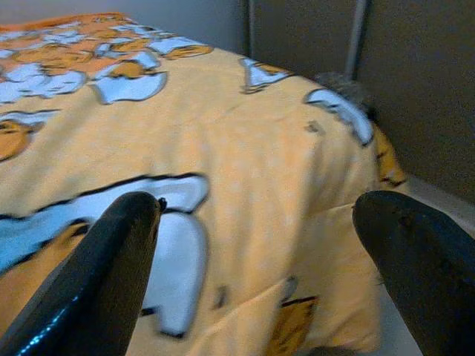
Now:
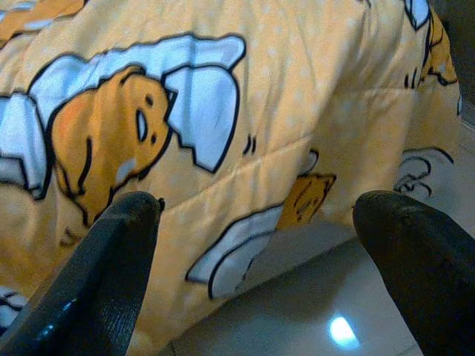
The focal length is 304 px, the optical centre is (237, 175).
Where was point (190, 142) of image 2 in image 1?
[152, 306]
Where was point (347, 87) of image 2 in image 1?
[314, 212]
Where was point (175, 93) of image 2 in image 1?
hidden
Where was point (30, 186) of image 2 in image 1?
out of view
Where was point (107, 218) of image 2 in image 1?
on the gripper
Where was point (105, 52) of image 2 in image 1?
[48, 205]
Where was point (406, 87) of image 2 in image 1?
hidden
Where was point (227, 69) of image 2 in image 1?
[189, 212]
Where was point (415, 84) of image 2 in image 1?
hidden
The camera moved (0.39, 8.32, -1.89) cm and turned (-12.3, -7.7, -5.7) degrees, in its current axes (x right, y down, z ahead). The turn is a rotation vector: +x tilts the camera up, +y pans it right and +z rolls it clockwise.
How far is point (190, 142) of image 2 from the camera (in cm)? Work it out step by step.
Match in image 1: (152, 306)
Lens distortion: small
With the camera's turn undone = (152, 306) rotated by (12.3, 7.7, 5.7) degrees = (190, 225)
Shift in y = 225 - 142 = 83 px
Pixels from centre = 225 - 175 = 50 px
Depth = (focal length * move down - pixels from centre * move ahead) / shift = (304 * 8.32 - 50 * (-1.89)) / 83 = (2529.28 - (-94.5)) / 83 = 2623.78 / 83 = 31.6 cm
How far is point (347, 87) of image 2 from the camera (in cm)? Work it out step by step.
Match in image 1: (314, 212)
Lens distortion: small
With the camera's turn undone = (314, 212) rotated by (12.3, 7.7, 5.7) degrees = (358, 157)
Shift in y = 157 - 87 = 70 px
Pixels from centre = 157 - 175 = -18 px
Depth = (focal length * move down - pixels from centre * move ahead) / shift = (304 * 8.32 - (-18) * (-1.89)) / 70 = (2529.28 - 34.02) / 70 = 2495.26 / 70 = 35.6 cm
